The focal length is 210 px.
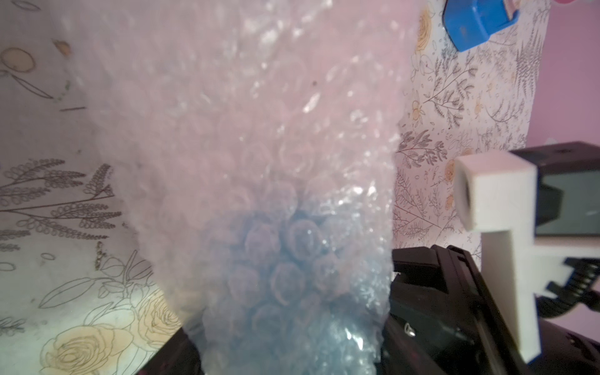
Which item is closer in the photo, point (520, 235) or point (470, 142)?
point (520, 235)

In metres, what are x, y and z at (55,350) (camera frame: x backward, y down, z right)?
(-0.101, 0.071, -0.115)

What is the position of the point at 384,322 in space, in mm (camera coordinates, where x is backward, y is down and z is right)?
(-78, 45, 34)

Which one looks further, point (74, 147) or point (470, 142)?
point (470, 142)

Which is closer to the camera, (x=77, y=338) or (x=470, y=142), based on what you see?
(x=77, y=338)

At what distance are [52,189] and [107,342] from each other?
0.078m

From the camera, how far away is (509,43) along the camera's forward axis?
0.298 metres

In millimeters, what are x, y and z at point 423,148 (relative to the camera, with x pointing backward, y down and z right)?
(-230, -46, 142)

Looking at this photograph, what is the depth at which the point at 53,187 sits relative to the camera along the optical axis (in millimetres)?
91

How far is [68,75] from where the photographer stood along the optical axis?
88 millimetres

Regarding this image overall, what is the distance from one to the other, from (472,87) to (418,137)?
0.123 meters

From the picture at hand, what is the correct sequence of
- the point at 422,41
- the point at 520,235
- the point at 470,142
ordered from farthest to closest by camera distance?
1. the point at 470,142
2. the point at 422,41
3. the point at 520,235

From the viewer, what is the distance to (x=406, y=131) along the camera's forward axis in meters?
0.211

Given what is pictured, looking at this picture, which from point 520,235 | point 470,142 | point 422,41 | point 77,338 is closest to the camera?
point 520,235

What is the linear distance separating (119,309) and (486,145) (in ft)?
1.469

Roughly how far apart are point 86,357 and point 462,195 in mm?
202

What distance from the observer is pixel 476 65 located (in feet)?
0.854

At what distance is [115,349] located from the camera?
4.45 inches

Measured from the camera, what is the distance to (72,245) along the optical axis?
0.098 meters

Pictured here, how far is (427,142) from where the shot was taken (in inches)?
9.18

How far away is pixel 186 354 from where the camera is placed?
0.068 meters

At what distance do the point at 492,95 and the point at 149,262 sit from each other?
43.7 cm

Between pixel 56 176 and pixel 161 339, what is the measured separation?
0.098m
